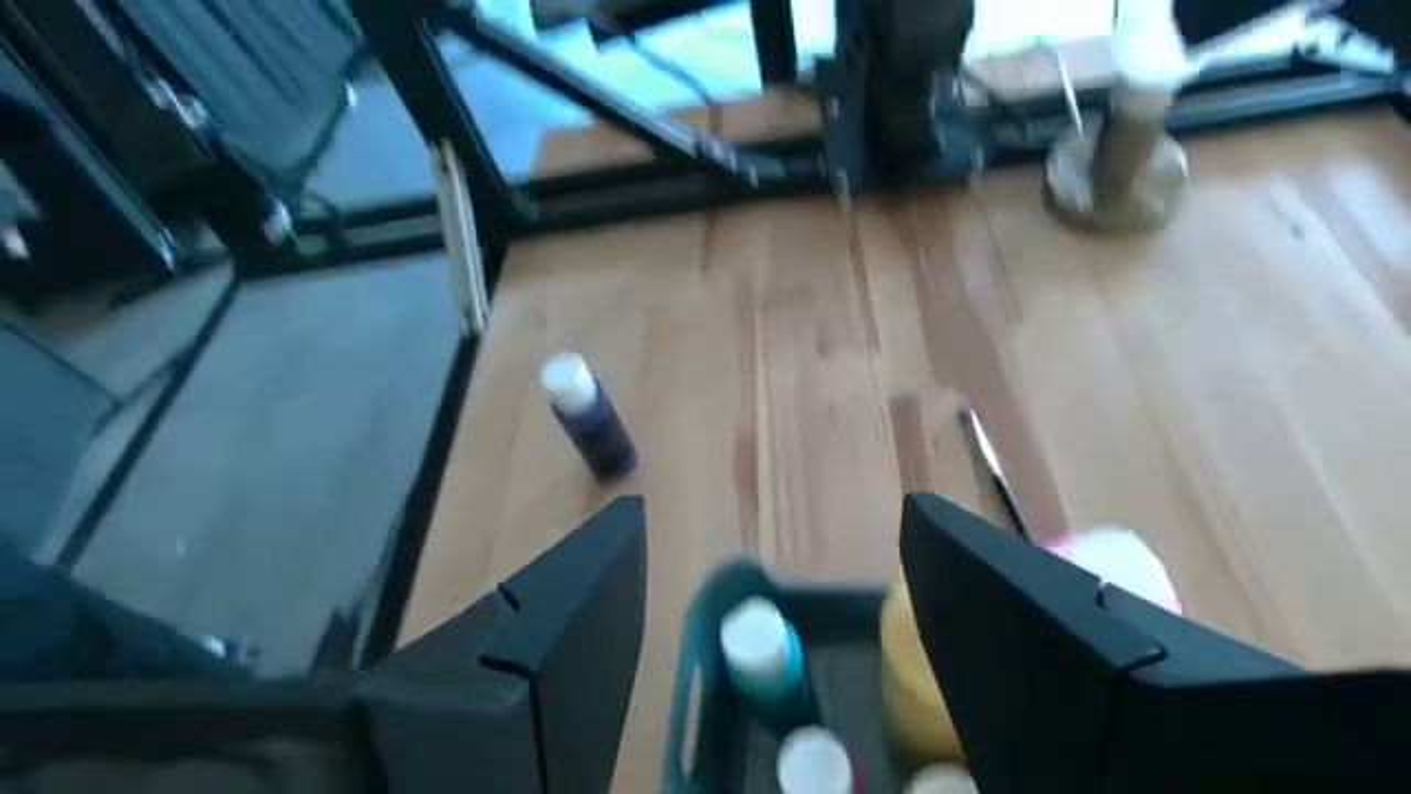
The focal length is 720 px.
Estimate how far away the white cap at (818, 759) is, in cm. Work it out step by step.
Physical size ≈ 2.5 cm
Edge pixels: (779, 759), (847, 759)
Size in pixels = 847 − 779 = 68 px
Depth = focal length × physical size ÷ size in pixels = 720 × 2.5 ÷ 68 = 26.5 cm
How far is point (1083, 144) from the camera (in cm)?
54.5
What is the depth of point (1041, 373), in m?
0.463
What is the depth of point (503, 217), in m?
0.638
